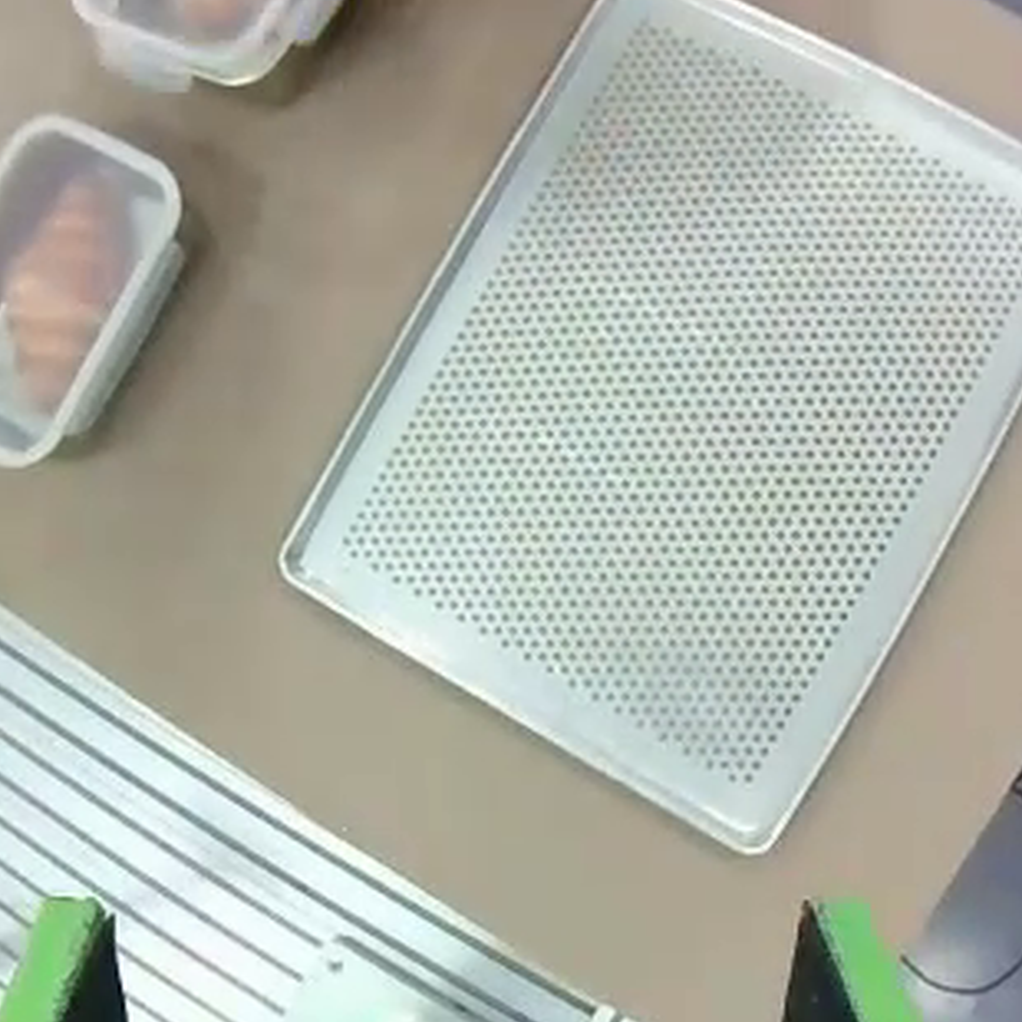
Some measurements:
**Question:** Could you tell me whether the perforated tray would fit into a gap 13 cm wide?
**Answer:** No

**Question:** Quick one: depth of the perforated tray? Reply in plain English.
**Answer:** The distance between the camera and the perforated tray comes out to 62.0 cm.

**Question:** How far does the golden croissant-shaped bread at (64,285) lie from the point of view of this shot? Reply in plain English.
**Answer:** The z-distance from the camera to the golden croissant-shaped bread at (64,285) is 67.9 cm.

